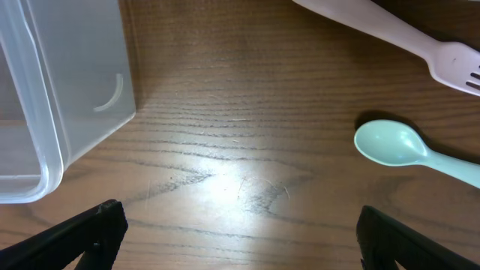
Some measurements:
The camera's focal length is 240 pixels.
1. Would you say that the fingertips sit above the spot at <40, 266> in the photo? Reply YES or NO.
YES.
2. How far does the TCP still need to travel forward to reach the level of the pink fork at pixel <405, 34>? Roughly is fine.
9 cm.
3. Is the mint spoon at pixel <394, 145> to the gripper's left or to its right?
That's right.
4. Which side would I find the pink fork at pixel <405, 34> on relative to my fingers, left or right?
Easy: right.
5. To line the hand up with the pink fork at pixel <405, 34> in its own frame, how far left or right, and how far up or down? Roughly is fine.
The gripper should go 11 cm to the right and 7 cm up.
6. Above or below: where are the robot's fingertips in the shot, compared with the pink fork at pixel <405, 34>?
In the shot, the robot's fingertips are below the pink fork at pixel <405, 34>.
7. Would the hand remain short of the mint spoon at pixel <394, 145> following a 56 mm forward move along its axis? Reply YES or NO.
YES.
